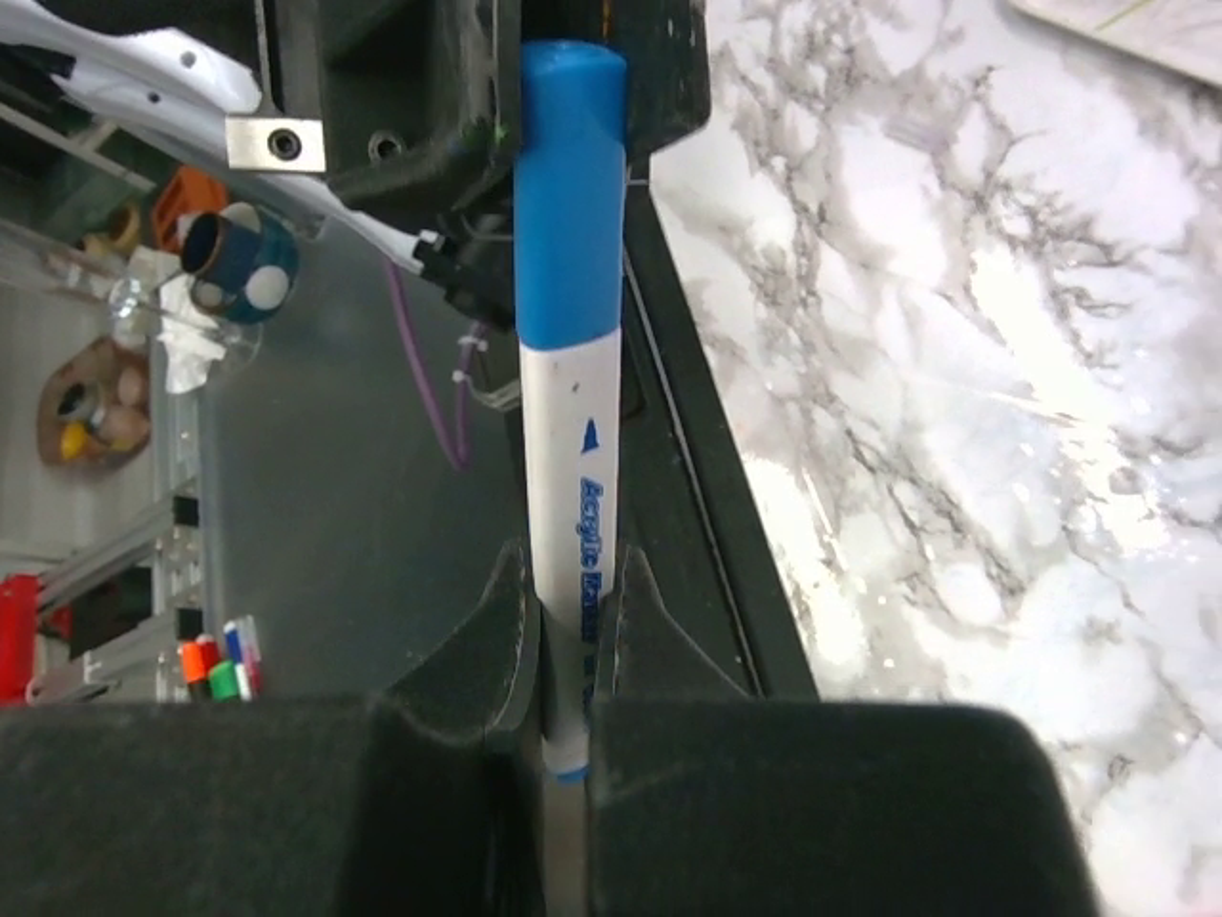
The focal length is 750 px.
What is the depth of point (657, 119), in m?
0.071
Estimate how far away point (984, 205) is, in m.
0.424
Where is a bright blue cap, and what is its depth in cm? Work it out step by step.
Pixel: (575, 85)
Endpoints: (569, 42), (569, 346)
Span in the image = 346 - 42 = 304 px
True span ≈ 3.0 cm
Depth = focal length · true span / span in the image = 750 · 3.0 / 304 = 7.4 cm
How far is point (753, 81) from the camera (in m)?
0.522
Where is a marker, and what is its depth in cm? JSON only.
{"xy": [569, 176], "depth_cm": 7.4}
